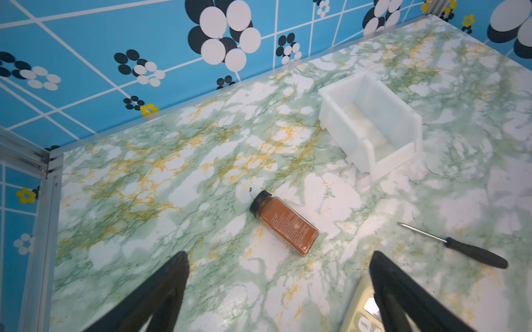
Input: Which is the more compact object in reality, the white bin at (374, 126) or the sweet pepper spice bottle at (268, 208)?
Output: sweet pepper spice bottle
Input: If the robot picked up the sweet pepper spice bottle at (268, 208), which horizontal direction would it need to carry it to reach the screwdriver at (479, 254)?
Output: right
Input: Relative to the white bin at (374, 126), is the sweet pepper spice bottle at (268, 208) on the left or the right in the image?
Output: left
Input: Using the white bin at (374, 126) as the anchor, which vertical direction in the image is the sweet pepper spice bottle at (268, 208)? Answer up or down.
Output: down
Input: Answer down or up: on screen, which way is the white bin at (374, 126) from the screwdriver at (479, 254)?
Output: up
